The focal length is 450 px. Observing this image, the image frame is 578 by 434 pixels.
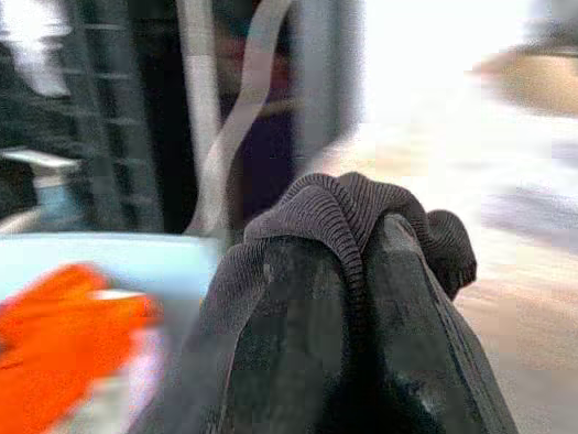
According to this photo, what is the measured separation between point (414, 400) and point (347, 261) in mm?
25

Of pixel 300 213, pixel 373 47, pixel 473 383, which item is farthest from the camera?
pixel 373 47

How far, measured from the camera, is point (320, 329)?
6.2 centimetres

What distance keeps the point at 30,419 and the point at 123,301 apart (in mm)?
123

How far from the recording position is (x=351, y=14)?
0.77 metres

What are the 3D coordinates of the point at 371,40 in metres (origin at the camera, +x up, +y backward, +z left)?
(0.315, -0.779, -0.147)

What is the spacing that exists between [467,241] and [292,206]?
0.05 metres

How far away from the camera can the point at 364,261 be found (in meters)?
0.08

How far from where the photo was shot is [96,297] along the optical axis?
0.45m

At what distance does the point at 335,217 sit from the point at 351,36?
787 millimetres

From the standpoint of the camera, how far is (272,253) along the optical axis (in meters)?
0.08

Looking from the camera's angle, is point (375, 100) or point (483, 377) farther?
point (375, 100)

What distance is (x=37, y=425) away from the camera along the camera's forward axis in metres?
0.34

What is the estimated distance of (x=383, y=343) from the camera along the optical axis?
0.06m

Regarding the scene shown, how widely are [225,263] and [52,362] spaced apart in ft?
1.16

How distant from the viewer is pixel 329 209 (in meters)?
0.08

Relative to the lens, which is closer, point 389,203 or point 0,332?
point 389,203

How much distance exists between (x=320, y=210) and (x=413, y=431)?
39mm

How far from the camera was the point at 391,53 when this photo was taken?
774 mm

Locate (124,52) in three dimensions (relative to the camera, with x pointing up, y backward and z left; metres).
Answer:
(0.412, -1.113, 0.410)

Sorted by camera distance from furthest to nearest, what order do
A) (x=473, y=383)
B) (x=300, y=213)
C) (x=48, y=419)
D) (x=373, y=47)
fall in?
(x=373, y=47)
(x=48, y=419)
(x=300, y=213)
(x=473, y=383)

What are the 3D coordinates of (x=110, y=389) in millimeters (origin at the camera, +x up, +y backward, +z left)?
(-140, -370, 145)

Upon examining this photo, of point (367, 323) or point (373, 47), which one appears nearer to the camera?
point (367, 323)
